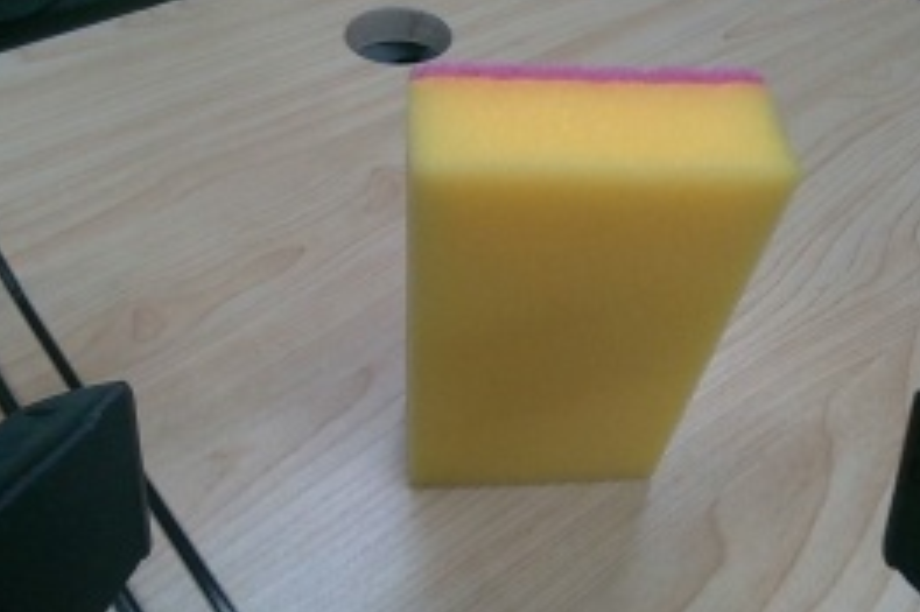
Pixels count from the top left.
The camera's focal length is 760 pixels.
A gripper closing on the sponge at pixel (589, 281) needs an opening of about 6.6 cm.
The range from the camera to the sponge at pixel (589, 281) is 14.9 cm.
